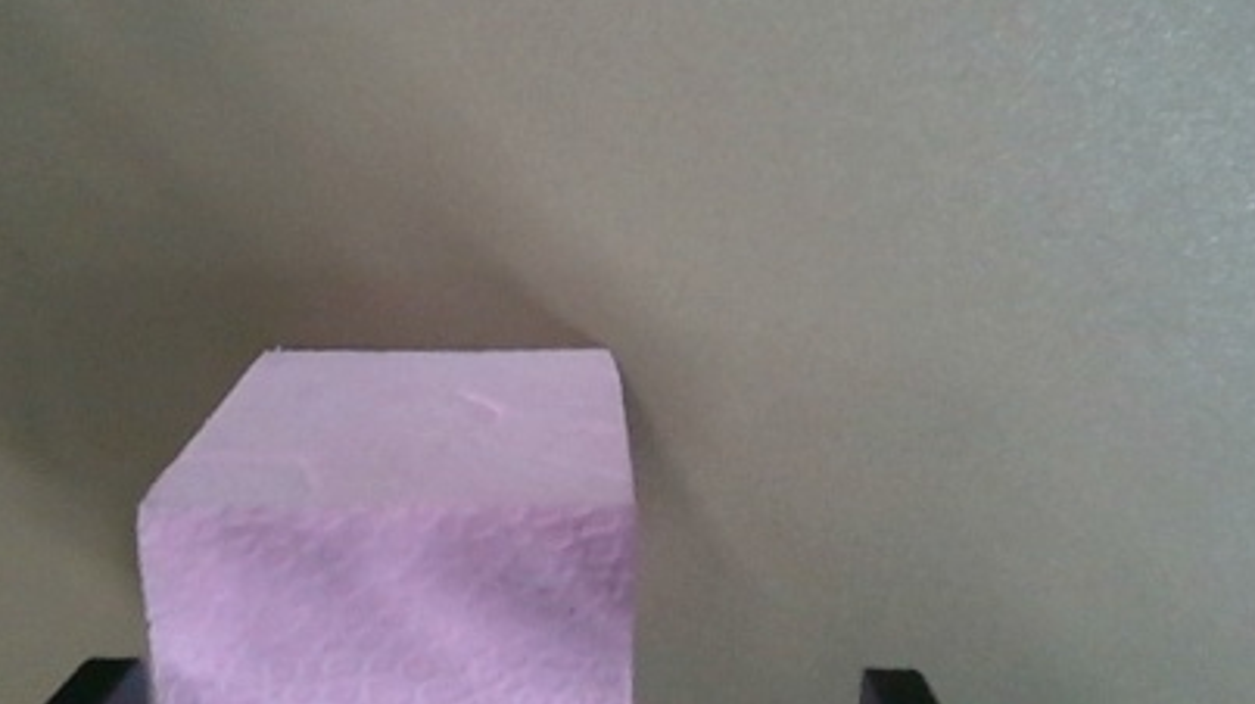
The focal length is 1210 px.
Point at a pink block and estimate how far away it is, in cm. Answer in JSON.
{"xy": [390, 540], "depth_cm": 14.0}
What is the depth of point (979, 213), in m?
0.193
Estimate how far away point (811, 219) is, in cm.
19.4
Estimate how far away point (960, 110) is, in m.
0.188
